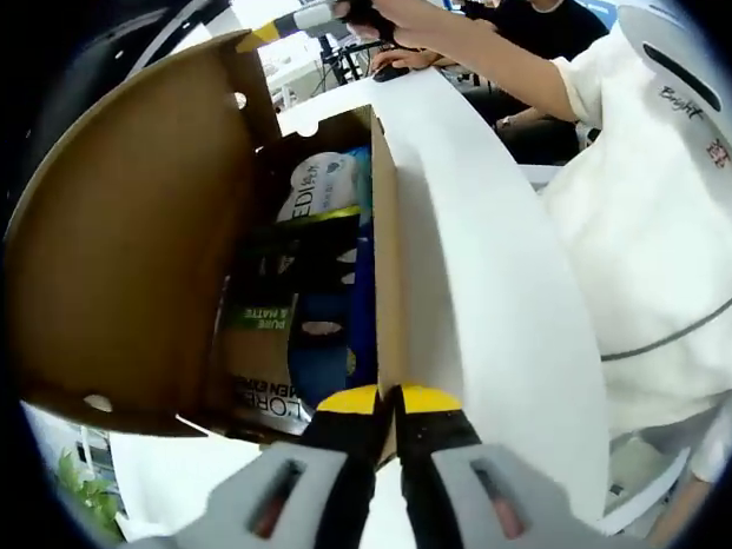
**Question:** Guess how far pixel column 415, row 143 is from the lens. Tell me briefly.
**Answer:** Depth: 30.1 cm.

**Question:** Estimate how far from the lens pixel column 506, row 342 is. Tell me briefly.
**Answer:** Close to 15.6 cm.

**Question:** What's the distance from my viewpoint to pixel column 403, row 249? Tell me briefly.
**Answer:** Pixel column 403, row 249 sits about 22.7 cm away.

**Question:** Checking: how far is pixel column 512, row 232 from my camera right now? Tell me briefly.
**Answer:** Pixel column 512, row 232 sits about 19.3 cm away.

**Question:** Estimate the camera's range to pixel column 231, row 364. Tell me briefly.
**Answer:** It's 15.7 cm away.

